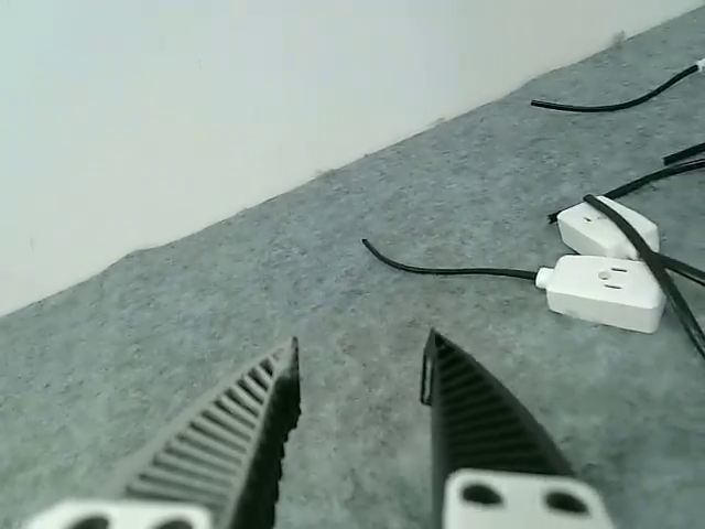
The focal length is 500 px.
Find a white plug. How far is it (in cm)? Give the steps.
Position in the image: (608, 291)
Edges: (594, 321), (607, 257)
Size in the image = √((607 − 594)² + (321 − 257)²) = 65 px
Actual size ≈ 3.3 cm
Distance = focal length × actual size / size in the image = 500 × 3.3 / 65 = 25.4 cm
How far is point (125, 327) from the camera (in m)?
0.367
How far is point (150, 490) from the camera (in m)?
0.078
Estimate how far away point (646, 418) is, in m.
0.202
